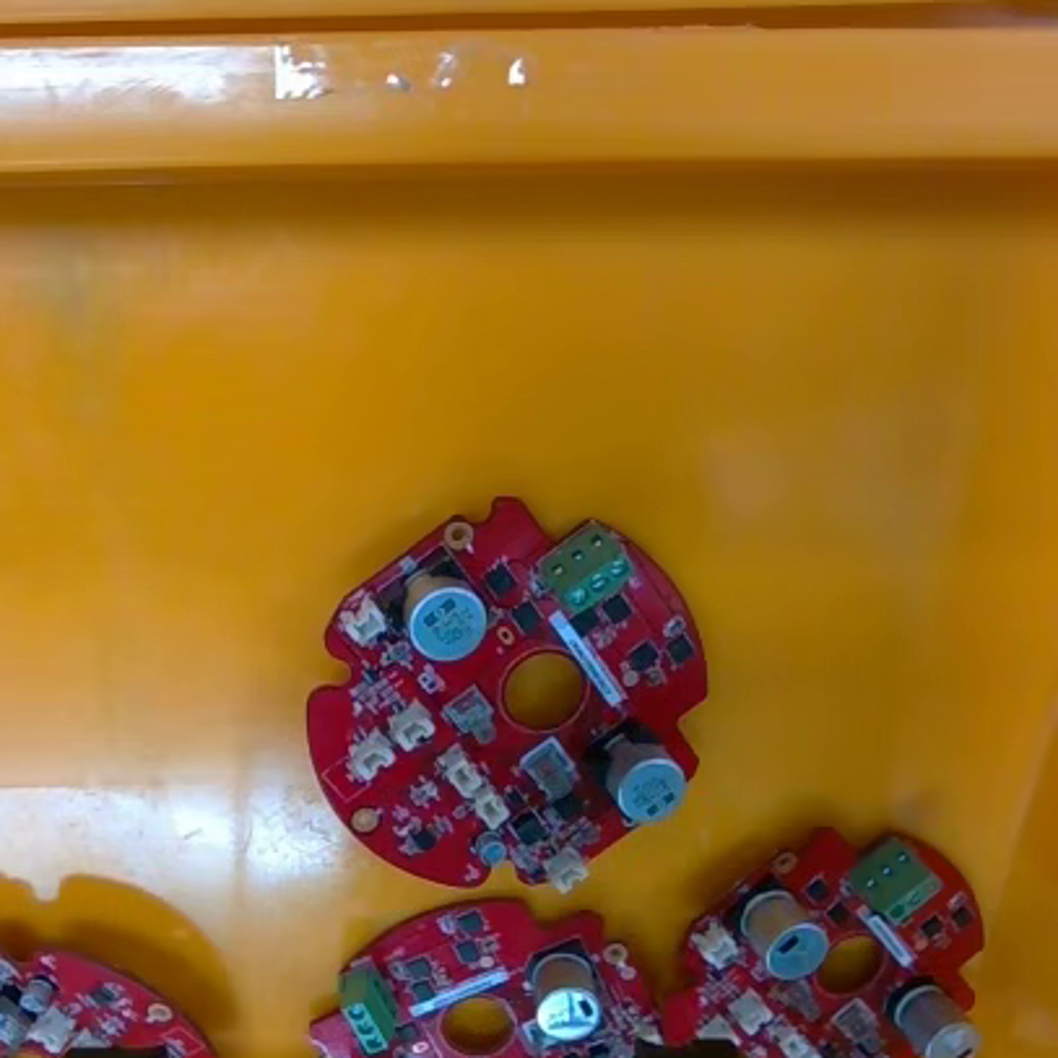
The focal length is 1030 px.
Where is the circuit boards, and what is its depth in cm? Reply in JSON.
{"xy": [505, 692], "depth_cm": 23.0}
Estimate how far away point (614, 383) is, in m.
0.207
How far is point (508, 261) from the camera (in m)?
0.196
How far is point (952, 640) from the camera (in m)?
0.237
